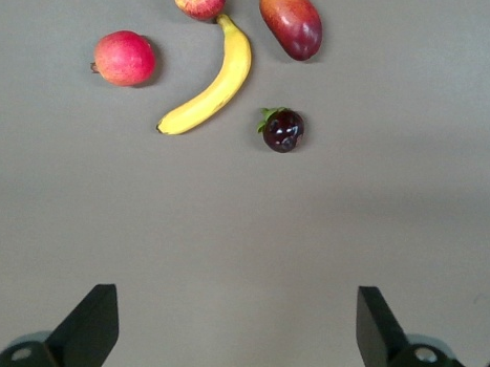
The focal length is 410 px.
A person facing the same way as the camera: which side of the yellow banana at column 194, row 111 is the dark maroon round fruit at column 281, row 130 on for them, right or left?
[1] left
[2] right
[2] right

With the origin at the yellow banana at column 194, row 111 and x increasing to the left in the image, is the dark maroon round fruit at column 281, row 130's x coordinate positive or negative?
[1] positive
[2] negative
[2] negative

